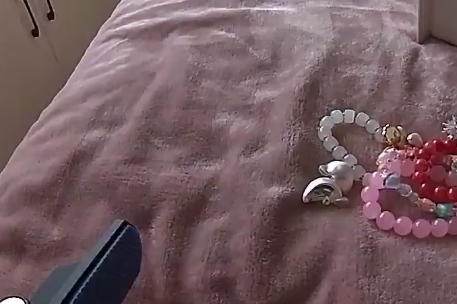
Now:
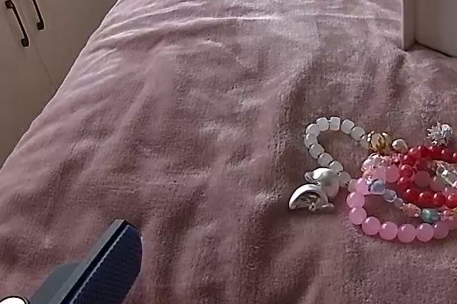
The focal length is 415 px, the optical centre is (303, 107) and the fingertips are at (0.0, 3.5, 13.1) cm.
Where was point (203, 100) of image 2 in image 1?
[216, 91]
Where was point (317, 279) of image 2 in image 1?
[330, 274]
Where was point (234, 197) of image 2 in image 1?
[247, 189]
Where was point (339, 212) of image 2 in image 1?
[353, 207]
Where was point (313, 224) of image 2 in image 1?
[326, 218]
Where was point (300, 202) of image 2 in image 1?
[314, 196]
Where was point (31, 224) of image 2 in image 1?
[39, 215]
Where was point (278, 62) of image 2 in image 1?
[292, 53]
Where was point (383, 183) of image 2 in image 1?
[398, 177]
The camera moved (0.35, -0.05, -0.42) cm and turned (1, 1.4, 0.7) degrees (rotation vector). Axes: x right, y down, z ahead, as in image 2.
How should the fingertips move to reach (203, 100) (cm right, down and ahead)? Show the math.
Same point in image 1: (216, 91)
Lens distortion: small
Without the rotation = (216, 91) rotated by (-1, -1.4, -0.7) degrees = (205, 99)
Disparity in x = 205 − 203 = 2 px, too small to triangulate
Depth ≈ 35.3 cm
Right of the camera = (x − centre x) × depth / focal length = (203 − 303) × 35.3 / 415 = -8.5 cm
Down from the camera = (y − centre y) × depth / focal length = (100 − 107) × 35.3 / 415 = -0.6 cm
Offset = (right, down, depth) − fingertips = (-8.5, -0.6, 35.3) − (0.0, 3.5, 13.1) = (-8.5, -4.1, 22.2) cm
Would the fingertips close on that exact spot? no
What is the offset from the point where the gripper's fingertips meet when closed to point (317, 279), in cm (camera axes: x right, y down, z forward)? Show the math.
Same point in image 1: (330, 274)
Lens distortion: too large to triangulate
Depth ≈ 23.0 cm
Right of the camera ≈ 0.8 cm
Down from the camera ≈ 10.2 cm
Offset = (right, down, depth) − fingertips = (0.8, 10.2, 23.0) − (0.0, 3.5, 13.1) = (0.8, 6.7, 9.9) cm
Would the fingertips close on that exact spot? no
